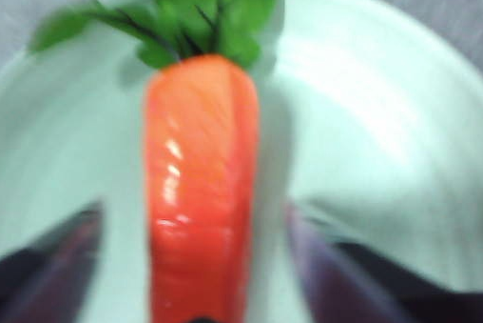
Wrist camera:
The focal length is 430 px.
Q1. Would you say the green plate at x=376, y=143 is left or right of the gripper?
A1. Right

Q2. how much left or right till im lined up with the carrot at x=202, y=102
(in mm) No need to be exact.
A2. Right: 2 mm

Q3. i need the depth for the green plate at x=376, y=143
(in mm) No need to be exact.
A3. About 147 mm

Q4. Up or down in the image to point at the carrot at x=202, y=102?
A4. Up

